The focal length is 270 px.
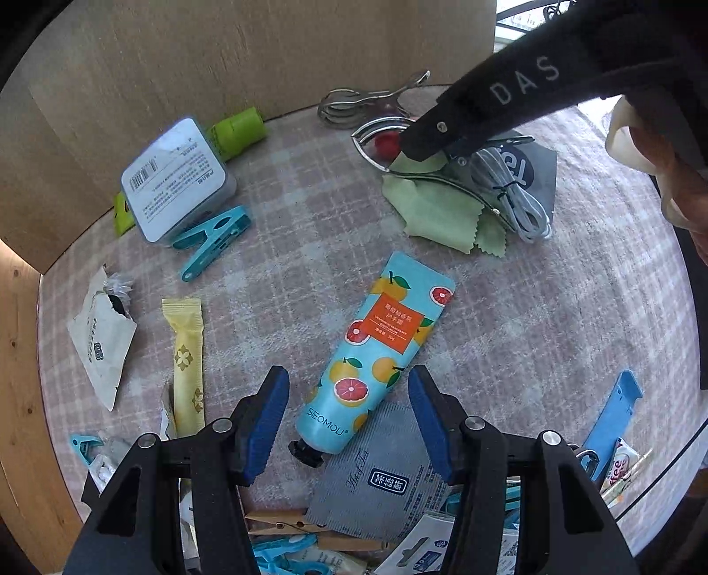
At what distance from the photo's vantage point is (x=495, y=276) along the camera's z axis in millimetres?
135

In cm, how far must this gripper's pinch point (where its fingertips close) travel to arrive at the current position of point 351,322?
2.4

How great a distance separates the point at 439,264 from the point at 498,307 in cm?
4.1

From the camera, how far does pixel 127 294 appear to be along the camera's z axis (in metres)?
0.134

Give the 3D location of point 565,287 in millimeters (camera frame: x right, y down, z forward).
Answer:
(135, -8, 131)

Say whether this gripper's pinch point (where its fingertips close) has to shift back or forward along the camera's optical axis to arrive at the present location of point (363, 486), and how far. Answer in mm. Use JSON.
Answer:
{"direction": "back", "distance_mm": 25}

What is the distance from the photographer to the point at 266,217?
15.2 centimetres

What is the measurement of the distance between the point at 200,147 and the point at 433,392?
17.8 cm

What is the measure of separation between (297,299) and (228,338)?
4.4 cm

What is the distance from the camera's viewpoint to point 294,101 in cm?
16.6

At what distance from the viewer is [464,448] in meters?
0.066

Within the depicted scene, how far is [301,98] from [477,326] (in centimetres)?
20.1

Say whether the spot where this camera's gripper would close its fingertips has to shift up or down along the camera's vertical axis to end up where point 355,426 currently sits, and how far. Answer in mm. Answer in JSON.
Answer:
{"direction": "down", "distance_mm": 19}

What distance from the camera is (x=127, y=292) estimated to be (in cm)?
13.6

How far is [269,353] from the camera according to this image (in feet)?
0.438

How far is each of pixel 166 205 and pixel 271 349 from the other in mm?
108

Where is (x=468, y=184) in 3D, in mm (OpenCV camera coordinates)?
(67, -65, 132)

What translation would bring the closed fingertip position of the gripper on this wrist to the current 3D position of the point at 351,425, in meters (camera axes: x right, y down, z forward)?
(0.001, 0.018, -0.025)

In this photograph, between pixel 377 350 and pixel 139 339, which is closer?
pixel 377 350

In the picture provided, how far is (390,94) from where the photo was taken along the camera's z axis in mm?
140

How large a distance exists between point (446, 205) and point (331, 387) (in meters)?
0.109

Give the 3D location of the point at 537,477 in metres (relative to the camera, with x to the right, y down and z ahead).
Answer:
(0.052, 0.049, 0.050)

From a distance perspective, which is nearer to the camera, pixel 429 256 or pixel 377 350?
pixel 377 350

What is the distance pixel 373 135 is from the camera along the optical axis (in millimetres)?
148
